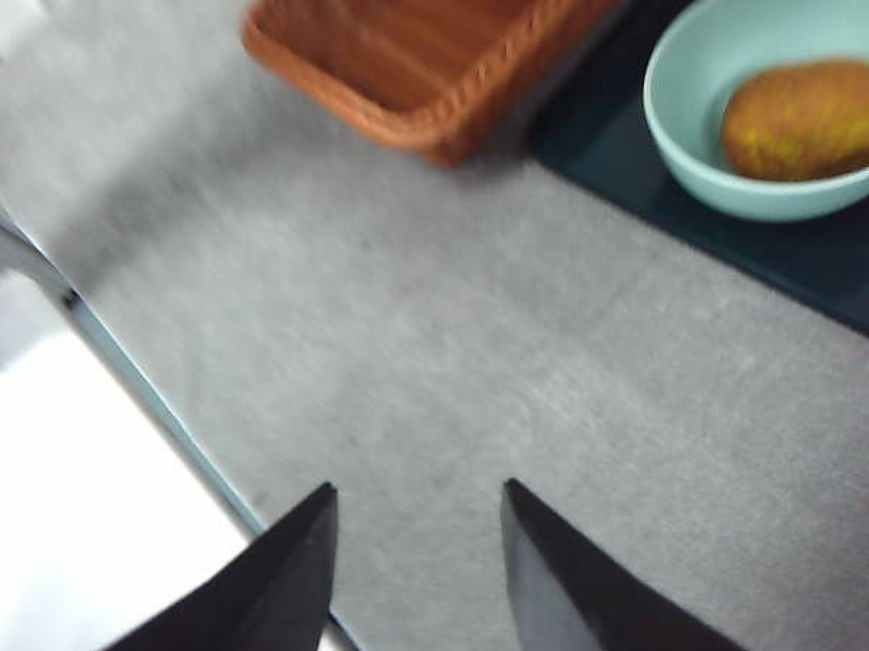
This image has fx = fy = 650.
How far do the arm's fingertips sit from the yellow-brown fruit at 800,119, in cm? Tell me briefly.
Around 26.1 centimetres to the yellow-brown fruit at 800,119.

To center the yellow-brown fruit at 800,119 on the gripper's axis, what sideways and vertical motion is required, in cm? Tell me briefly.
You'd move 16.4 centimetres right and 6.1 centimetres up.

